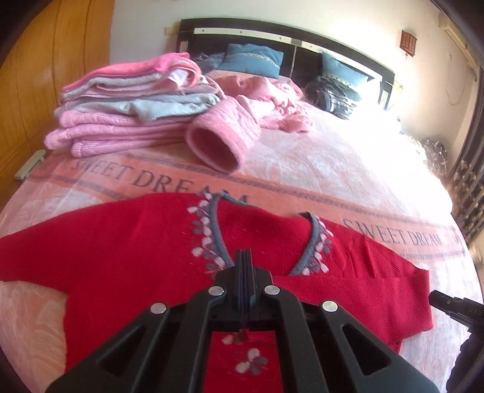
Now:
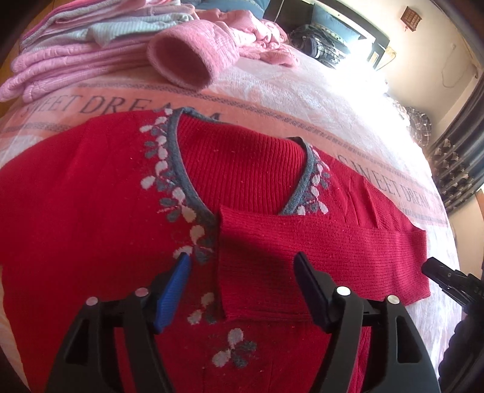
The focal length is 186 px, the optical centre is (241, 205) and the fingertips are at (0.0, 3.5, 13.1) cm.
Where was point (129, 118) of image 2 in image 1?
[178, 199]
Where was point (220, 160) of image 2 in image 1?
[248, 237]
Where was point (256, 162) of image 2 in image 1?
[273, 238]
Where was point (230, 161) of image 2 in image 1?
[255, 237]
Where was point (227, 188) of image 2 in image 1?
[253, 257]
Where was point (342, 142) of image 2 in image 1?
[349, 204]
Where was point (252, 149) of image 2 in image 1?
[270, 228]
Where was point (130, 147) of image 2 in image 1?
[181, 224]
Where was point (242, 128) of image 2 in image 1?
[263, 210]
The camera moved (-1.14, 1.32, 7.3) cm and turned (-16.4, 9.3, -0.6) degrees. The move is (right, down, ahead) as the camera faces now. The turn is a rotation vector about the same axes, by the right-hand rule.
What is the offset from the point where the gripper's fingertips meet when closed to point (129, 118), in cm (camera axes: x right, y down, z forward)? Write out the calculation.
In image 1: (178, 199)
Lens distortion: too large to triangulate
Estimated depth ≈ 16.0 cm
Right of the camera ≈ -12.2 cm
Down from the camera ≈ -9.5 cm
Offset = (right, down, depth) - fingertips = (-12.2, -9.5, 16.0) - (0.0, 3.5, 13.1) = (-12.2, -13.0, 2.9) cm
Between the fingers? no
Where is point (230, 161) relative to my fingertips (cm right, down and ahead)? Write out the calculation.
In image 1: (255, 237)
Lens distortion: too large to triangulate
Estimated depth ≈ 16.7 cm
Right of the camera = (x - centre x) * depth / focal length = (230 - 241) * 16.7 / 186 = -1.0 cm
Down from the camera = (y - centre y) * depth / focal length = (161 - 205) * 16.7 / 186 = -4.0 cm
Offset = (right, down, depth) - fingertips = (-1.0, -4.0, 16.7) - (0.0, 3.5, 13.1) = (-1.0, -7.5, 3.6) cm
Between the fingers? no
